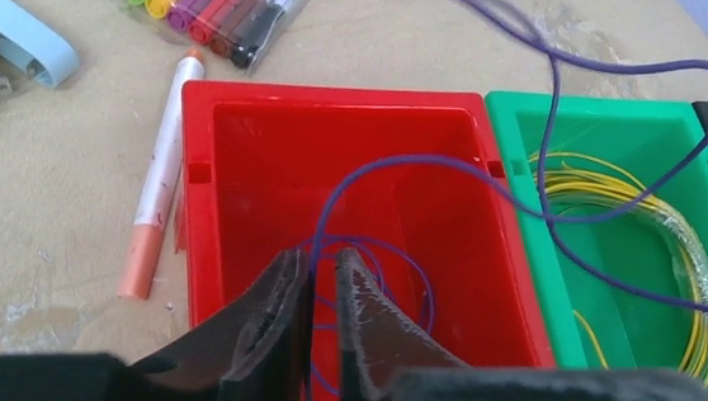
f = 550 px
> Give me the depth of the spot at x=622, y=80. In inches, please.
Approximately 15 in.
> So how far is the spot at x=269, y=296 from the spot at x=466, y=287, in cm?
That's roughly 13 cm.
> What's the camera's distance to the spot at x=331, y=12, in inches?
12 in, roughly.
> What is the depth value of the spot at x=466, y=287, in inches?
The spot at x=466, y=287 sits about 9 in away.
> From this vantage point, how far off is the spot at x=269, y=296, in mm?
Its depth is about 106 mm.
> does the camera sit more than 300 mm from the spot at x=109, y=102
No.
